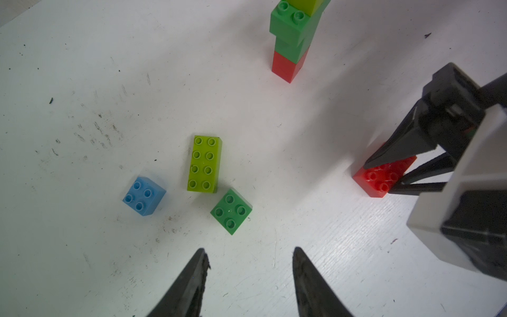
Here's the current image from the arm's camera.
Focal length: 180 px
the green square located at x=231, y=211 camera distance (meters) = 0.18
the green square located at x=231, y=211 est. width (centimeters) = 3
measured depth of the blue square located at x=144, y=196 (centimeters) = 20
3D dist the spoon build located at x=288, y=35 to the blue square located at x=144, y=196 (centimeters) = 22
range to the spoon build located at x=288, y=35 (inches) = 6
